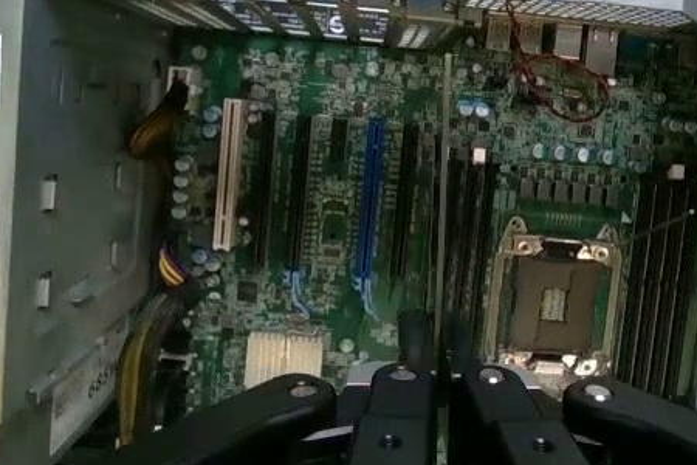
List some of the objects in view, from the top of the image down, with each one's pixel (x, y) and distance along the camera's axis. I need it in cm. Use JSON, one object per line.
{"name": "white expansion slot", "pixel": [231, 135], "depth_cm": 34.6}
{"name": "black memory slot", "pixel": [301, 152], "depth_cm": 35.6}
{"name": "black memory slot", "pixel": [408, 168], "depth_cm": 35.7}
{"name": "black memory slot", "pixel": [456, 169], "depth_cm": 36.0}
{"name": "black memory slot", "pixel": [260, 200], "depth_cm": 35.8}
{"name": "black memory slot", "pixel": [480, 239], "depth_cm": 36.4}
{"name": "blue expansion slot", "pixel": [363, 272], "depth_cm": 35.5}
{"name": "black memory slot", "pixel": [628, 346], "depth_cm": 37.2}

